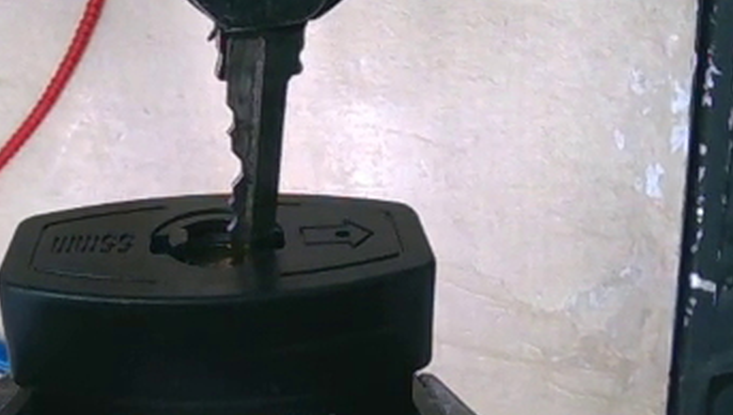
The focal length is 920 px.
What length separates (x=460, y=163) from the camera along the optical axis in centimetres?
34.6

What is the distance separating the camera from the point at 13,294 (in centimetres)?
11.1

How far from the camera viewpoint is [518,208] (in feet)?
1.151

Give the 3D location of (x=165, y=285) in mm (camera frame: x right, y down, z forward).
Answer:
(-25, 10, 111)

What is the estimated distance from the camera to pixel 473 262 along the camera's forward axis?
359 millimetres

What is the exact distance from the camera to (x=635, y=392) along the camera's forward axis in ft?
1.235

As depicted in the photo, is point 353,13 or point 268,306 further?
point 353,13

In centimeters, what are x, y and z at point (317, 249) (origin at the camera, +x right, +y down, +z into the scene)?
(-0.7, 0.5, 11.9)

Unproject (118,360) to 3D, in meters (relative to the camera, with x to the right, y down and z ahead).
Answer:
(-0.031, 0.019, 0.112)

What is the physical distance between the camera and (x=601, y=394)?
377 mm

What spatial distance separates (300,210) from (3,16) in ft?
0.825

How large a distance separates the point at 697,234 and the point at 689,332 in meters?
0.041

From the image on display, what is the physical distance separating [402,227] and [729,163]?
0.809 ft

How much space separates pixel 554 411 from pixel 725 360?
0.068 meters

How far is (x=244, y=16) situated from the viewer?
0.328 feet

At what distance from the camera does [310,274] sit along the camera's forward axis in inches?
4.48

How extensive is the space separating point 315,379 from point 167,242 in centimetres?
2.7

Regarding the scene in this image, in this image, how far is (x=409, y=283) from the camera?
11.6cm

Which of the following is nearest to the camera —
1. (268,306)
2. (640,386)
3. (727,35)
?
(268,306)

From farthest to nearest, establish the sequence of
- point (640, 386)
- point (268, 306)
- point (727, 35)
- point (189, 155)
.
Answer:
point (640, 386)
point (189, 155)
point (727, 35)
point (268, 306)

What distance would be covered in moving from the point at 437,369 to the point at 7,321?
0.910 ft

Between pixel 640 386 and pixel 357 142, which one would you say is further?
pixel 640 386

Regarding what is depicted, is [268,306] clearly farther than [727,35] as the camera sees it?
No
